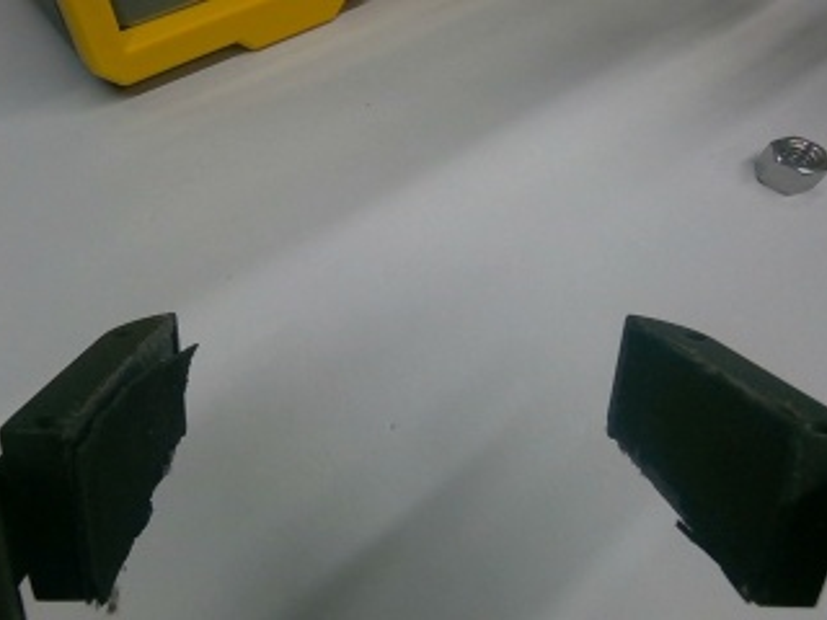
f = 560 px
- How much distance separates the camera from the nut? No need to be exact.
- 22 cm
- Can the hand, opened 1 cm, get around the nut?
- no
